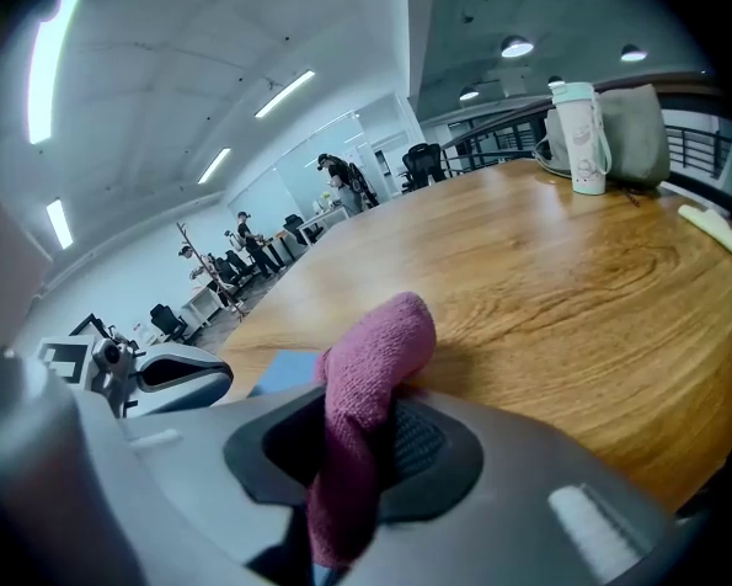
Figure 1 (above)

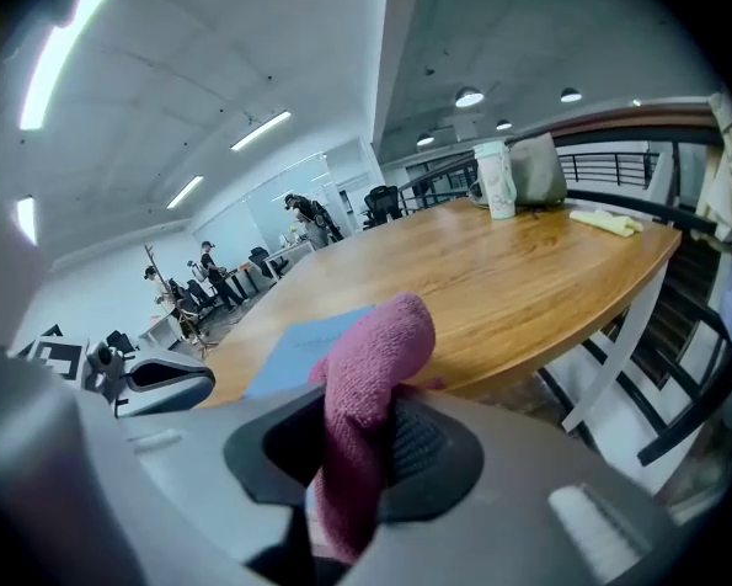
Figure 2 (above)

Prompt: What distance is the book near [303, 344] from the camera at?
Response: 0.23 meters

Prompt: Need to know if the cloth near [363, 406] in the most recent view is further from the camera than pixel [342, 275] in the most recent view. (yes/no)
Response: No

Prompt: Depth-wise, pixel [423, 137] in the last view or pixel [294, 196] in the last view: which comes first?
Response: Pixel [294, 196] in the last view

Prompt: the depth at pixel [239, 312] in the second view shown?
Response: 3.44 meters

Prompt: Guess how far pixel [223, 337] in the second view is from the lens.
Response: 2.51 meters

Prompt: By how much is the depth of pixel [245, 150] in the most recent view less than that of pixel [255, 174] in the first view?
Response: 0.64 meters

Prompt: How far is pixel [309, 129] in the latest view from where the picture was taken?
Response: 3.08 meters

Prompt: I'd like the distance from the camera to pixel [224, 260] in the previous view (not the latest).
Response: 4.20 meters

